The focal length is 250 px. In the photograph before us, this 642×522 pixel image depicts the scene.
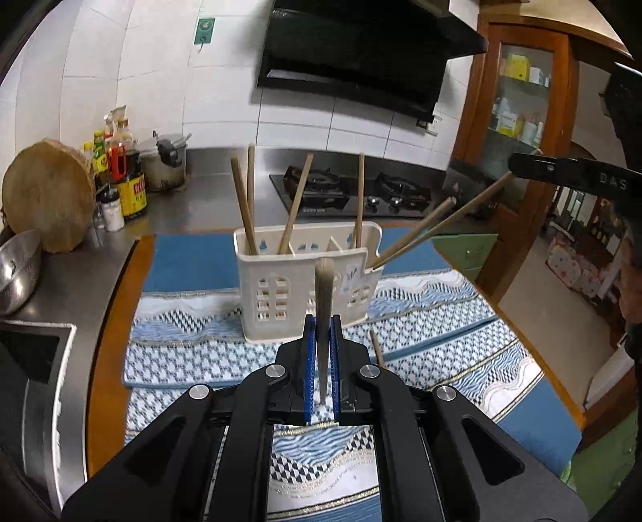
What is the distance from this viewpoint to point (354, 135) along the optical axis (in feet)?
3.573

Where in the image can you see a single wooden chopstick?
(323, 289)

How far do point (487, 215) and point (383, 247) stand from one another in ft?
2.888

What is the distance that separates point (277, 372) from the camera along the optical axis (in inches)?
2.80

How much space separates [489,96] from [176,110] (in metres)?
1.650

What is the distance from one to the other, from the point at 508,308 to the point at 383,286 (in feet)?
4.935

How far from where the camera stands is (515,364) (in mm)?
330

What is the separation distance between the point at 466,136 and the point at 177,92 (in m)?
1.561

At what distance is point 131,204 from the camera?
53.6cm

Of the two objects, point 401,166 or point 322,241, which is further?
point 401,166

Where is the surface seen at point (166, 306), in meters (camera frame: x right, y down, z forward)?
(-0.250, 0.074, 0.331)

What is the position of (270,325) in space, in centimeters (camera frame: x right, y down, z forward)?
(-6.9, 8.4, 30.7)

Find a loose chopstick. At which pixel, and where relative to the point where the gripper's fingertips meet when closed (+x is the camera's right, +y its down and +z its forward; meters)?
[376,347], offset (0.077, 0.094, 0.210)

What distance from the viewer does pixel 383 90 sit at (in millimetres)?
921

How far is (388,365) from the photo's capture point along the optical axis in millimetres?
323

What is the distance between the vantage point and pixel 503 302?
4.474 ft

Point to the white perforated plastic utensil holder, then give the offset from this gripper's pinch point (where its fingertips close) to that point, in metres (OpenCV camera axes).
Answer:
(305,281), offset (-0.020, -0.010, 0.147)

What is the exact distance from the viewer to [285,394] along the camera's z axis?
6.6 cm

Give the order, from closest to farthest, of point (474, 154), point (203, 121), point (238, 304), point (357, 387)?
1. point (357, 387)
2. point (238, 304)
3. point (203, 121)
4. point (474, 154)

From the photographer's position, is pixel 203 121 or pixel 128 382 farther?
pixel 203 121
